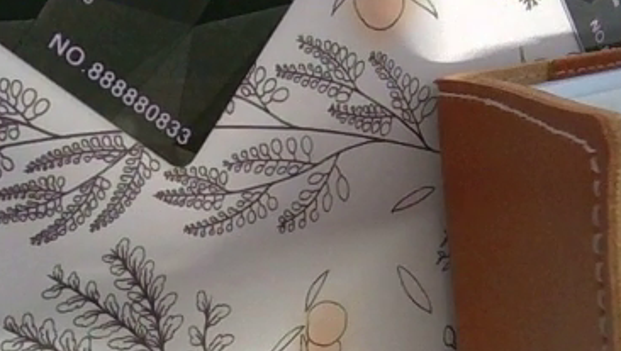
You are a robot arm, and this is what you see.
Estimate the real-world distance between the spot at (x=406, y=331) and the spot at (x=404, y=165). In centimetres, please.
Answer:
approximately 3.4 cm
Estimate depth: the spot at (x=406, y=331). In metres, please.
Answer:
approximately 0.152 m
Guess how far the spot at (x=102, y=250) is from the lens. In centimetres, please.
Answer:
approximately 11.3 cm
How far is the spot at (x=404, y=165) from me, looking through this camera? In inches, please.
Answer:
approximately 5.7 in
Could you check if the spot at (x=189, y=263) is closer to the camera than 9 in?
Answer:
yes
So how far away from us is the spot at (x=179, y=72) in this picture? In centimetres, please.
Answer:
approximately 11.6 cm
